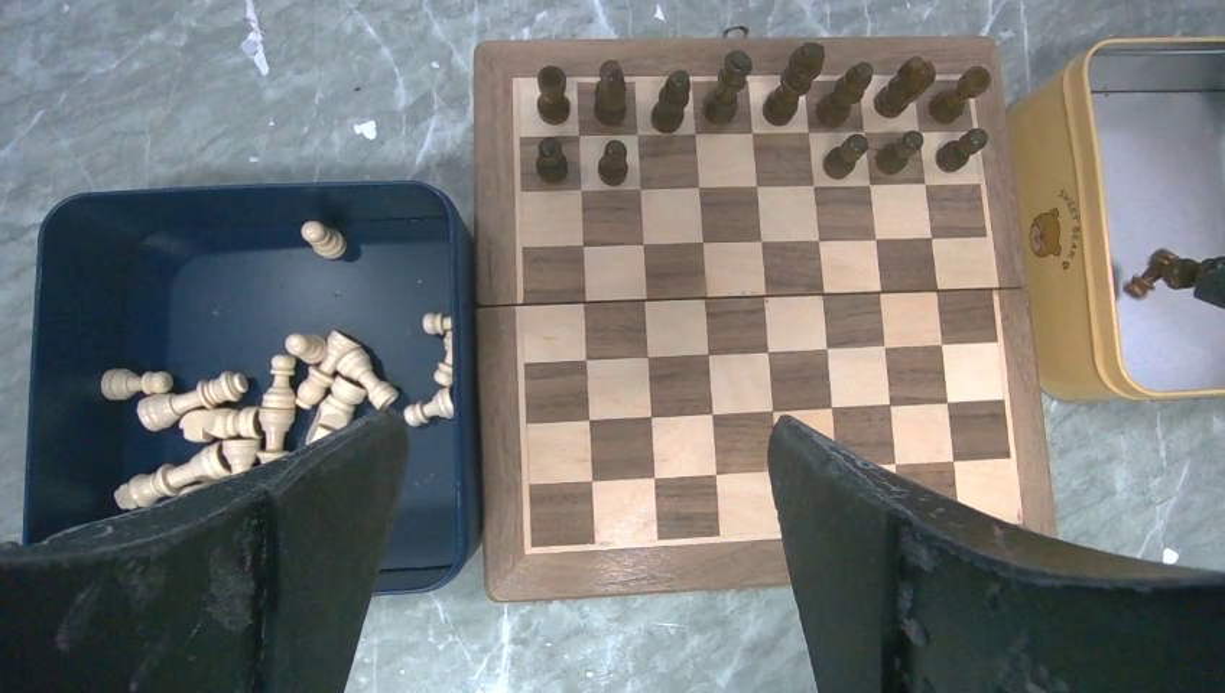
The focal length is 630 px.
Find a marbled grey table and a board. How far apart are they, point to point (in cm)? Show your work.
Marbled grey table: pixel (145, 87), depth ≈ 34.2 cm
Board: pixel (751, 303), depth ≈ 31.9 cm
Offset in the image plane ≈ 35.2 cm
Depth offset = 34.2 - 31.9 = 2.3 cm
Straight-line distance = sqrt(offset in the image plane^2 + depth offset^2) = sqrt(35.2^2 + 2.3^2) = 35.3 cm
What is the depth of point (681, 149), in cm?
32.7
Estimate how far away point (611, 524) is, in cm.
30.3
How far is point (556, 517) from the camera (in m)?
0.302
